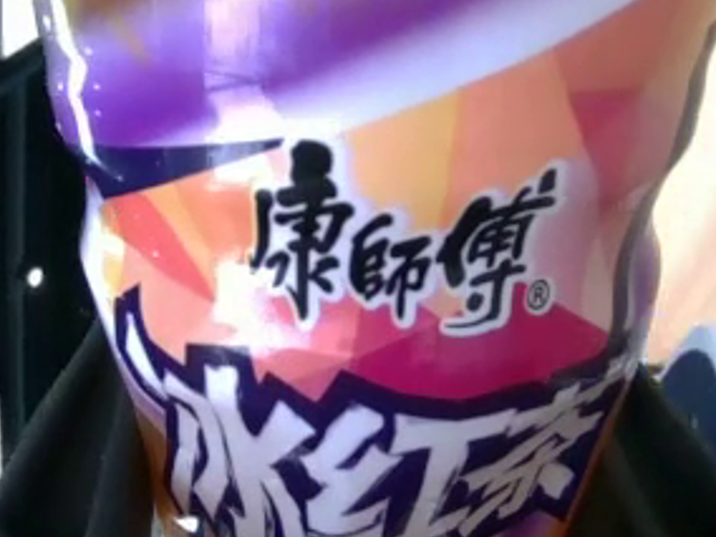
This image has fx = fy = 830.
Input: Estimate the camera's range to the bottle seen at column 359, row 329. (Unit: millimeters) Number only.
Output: 70
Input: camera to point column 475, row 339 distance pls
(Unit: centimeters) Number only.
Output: 7.2
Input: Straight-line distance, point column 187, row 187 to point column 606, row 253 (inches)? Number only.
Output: 1.4
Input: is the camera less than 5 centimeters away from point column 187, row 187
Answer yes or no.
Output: No.
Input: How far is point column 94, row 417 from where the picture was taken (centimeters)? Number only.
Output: 9.3
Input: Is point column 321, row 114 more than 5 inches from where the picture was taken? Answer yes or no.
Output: No.
